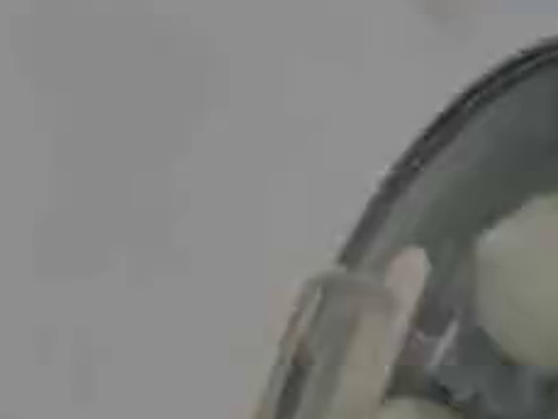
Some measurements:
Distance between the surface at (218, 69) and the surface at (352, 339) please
They're about 30.5 centimeters apart.
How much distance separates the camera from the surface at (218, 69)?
Roughly 65.4 centimeters from the viewpoint.
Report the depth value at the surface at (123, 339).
I'd estimate 61.2 centimeters.
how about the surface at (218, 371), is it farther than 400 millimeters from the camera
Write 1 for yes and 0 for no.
1
